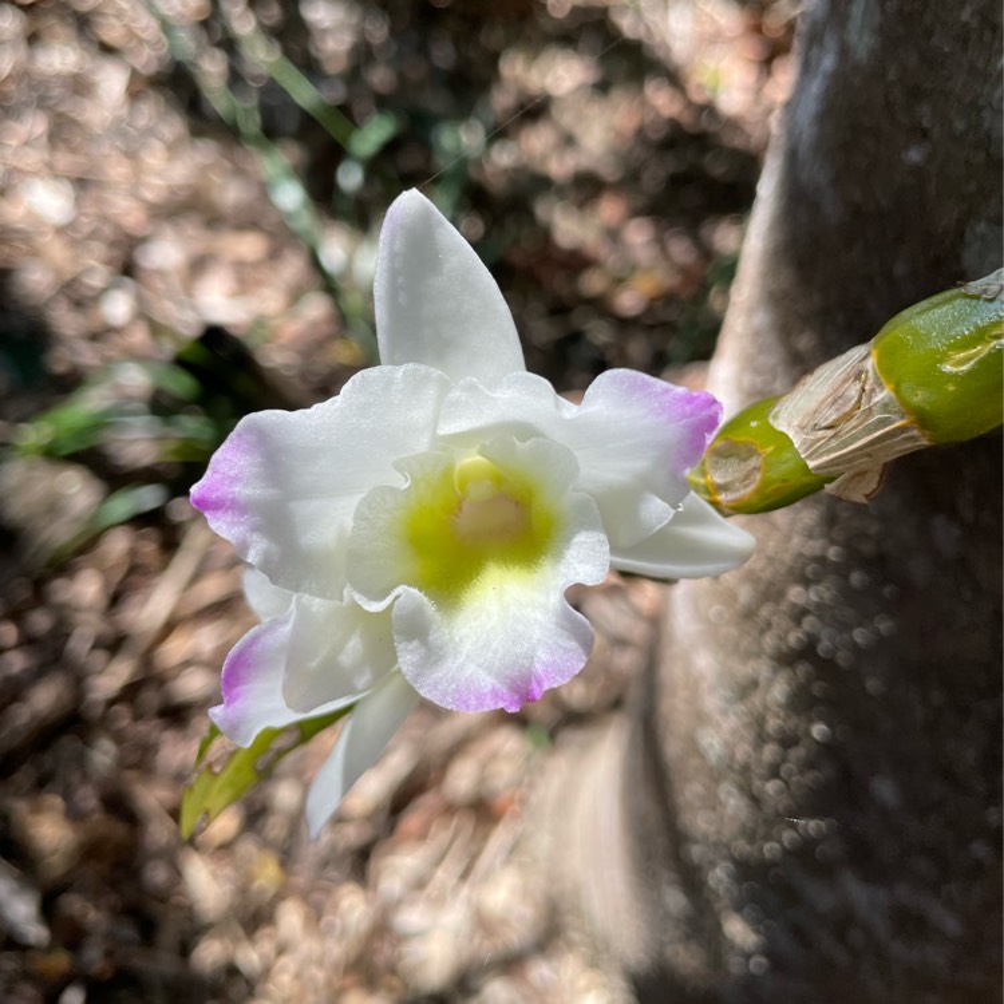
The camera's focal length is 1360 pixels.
- the yellow center at pixel (x=474, y=529) - width: 1.8 centimetres
- estimated width of the white petal at pixel (x=603, y=439): 2.0 centimetres
- estimated depth of the green leaf at pixel (x=241, y=767): 18.0 centimetres
- the white petal at pixel (x=603, y=439) depth estimate: 15.8 centimetres
- measured depth of the yellow center at pixel (x=474, y=529): 17.3 centimetres
